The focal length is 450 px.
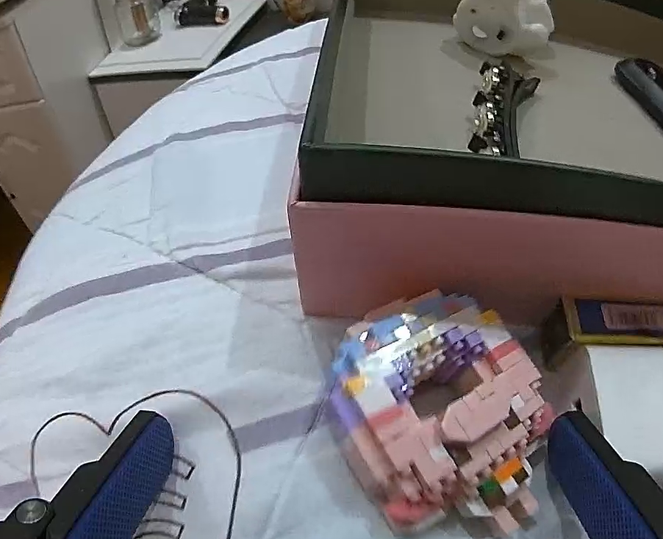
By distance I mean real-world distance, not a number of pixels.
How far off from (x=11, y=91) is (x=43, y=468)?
89.2 centimetres

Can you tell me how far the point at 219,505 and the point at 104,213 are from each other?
11.6 centimetres

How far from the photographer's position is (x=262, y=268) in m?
0.14

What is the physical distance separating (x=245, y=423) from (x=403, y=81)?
0.17 m

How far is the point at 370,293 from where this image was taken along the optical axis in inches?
4.80

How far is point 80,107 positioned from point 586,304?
1006mm

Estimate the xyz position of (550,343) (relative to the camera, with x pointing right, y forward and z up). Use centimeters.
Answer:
(6.4, 12.0, -2.1)

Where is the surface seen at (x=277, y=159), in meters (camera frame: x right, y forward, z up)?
(-0.021, 0.174, 0.043)

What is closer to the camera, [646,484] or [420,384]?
[646,484]

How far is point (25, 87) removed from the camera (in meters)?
0.67

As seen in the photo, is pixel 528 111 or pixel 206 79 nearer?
pixel 528 111

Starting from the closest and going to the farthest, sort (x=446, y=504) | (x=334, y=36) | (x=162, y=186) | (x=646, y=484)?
1. (x=646, y=484)
2. (x=446, y=504)
3. (x=334, y=36)
4. (x=162, y=186)

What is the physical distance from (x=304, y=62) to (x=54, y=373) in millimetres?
190

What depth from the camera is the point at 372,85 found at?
0.665 ft

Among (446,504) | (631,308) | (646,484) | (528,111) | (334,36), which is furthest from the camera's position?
(528,111)

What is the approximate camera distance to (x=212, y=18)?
2.850 ft

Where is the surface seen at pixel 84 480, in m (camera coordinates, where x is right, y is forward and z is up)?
(-0.052, 0.076, -0.043)

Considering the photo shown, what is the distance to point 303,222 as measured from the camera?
0.10 m

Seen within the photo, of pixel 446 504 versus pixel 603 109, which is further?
pixel 603 109

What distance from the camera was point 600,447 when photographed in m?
0.08

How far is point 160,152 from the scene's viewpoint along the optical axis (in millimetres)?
178

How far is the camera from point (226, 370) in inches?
4.75

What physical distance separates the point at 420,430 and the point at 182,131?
0.16 meters
